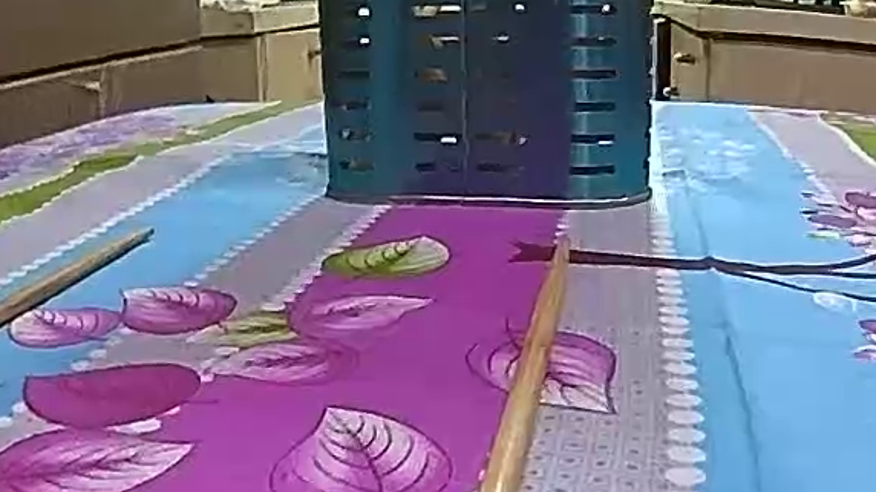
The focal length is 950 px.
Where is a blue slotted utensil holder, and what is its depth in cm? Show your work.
Pixel: (487, 42)
Edges: (321, 38), (652, 40)
Apparent size = sqrt((652 - 321)^2 + (40 - 38)^2) = 331 px
Actual size: about 14.4 cm
Distance from the camera = focal length * actual size / apparent size = 950 * 14.4 / 331 = 41.3 cm
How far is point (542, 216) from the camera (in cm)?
37.2
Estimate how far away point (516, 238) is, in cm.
34.5
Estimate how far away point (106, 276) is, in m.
0.318
